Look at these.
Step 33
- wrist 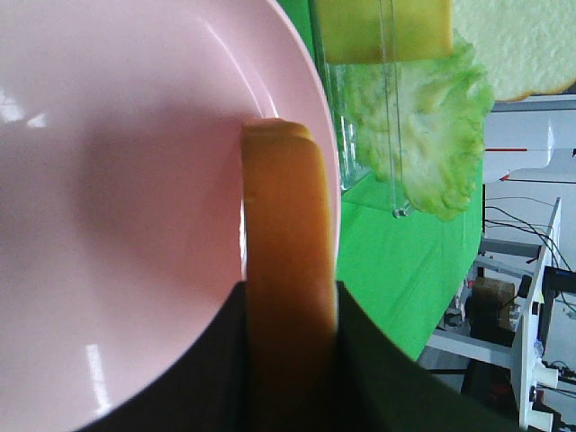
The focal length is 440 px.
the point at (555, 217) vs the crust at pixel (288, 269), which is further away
point at (555, 217)
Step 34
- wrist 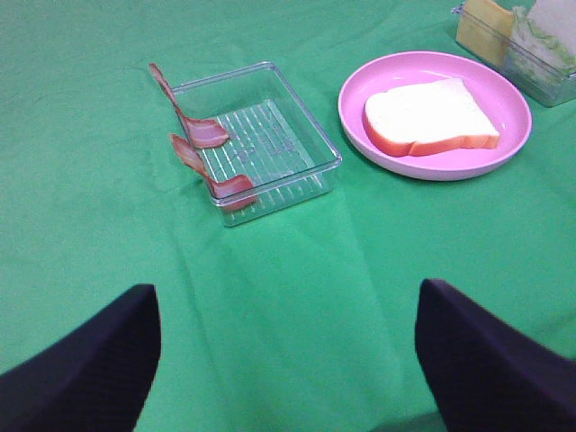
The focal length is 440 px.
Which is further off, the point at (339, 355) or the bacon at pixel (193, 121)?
bacon at pixel (193, 121)
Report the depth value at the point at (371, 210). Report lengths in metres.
0.451
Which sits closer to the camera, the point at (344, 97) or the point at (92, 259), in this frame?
point at (92, 259)
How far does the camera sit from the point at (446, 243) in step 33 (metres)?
0.530
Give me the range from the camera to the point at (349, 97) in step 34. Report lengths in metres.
0.539
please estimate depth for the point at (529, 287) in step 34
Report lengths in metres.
0.391
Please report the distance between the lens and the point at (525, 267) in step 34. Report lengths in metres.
0.403
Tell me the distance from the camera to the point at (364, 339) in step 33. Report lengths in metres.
0.087
